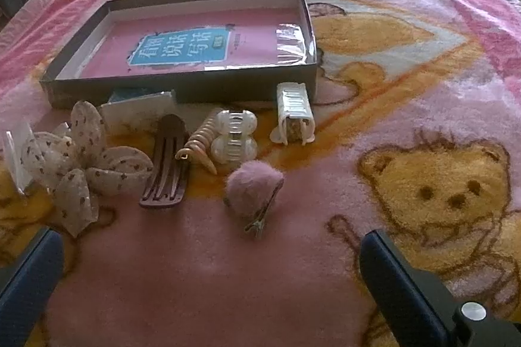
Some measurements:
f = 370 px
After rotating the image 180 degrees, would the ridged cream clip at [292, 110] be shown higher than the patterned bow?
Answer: no
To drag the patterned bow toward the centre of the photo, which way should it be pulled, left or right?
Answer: right
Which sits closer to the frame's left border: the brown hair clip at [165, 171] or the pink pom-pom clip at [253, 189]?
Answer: the brown hair clip
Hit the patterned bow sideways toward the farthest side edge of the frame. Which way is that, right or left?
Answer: right
